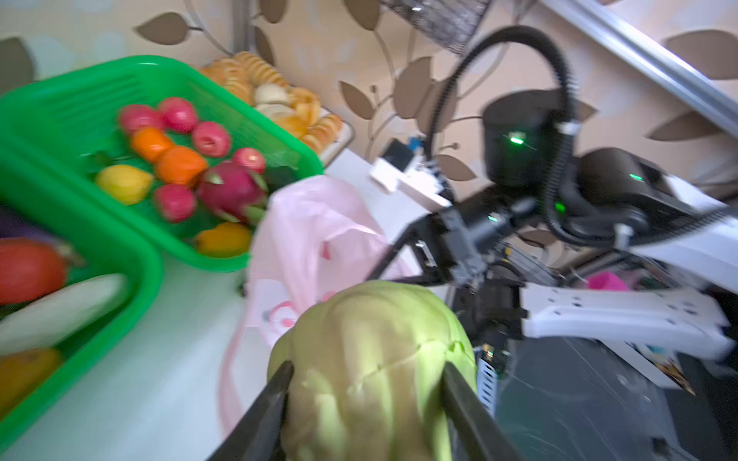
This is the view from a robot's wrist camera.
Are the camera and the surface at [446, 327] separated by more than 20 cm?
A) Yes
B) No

B)

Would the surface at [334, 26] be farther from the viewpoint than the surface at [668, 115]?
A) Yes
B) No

A)

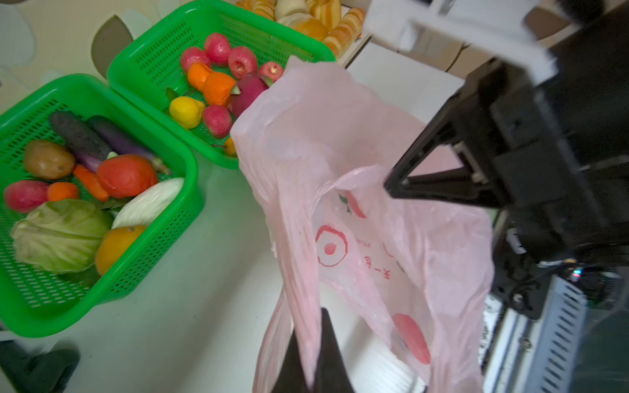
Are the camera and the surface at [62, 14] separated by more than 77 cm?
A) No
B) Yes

A)

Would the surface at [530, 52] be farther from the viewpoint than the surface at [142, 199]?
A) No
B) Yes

A)

